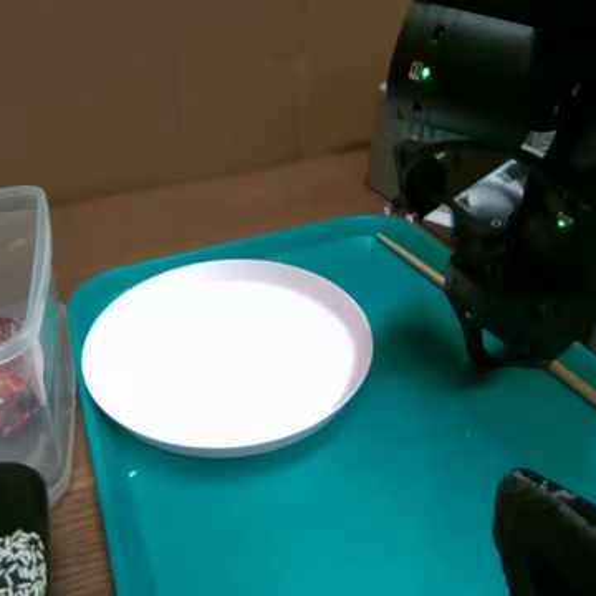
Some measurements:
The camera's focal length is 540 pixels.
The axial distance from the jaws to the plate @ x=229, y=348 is 0.245 metres.
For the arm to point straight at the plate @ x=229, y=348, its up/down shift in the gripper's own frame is 0.120 metres down.
